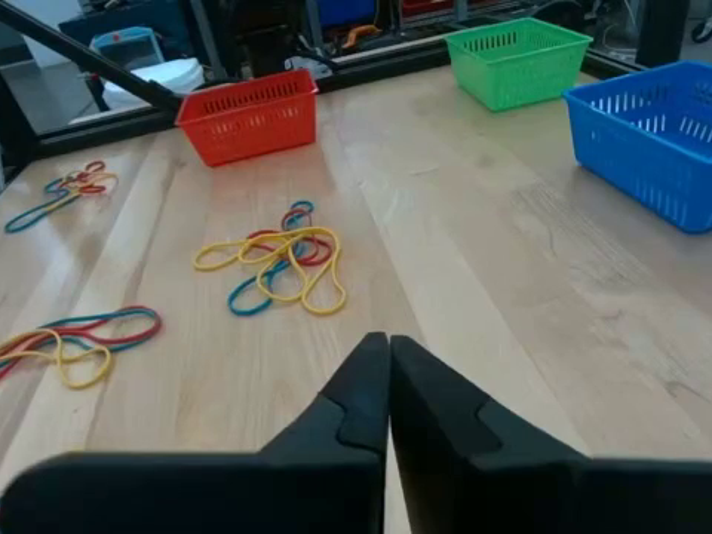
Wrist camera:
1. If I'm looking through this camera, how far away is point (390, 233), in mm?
Maybe 362 millimeters.
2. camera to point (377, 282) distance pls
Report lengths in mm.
Looks like 318 millimeters.
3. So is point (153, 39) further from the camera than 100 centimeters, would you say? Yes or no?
yes
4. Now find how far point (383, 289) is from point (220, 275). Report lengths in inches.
It's about 5.0 inches.
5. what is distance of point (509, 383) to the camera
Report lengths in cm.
Somewhere near 23.6 centimeters.
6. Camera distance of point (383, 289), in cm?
About 31.0 centimeters.
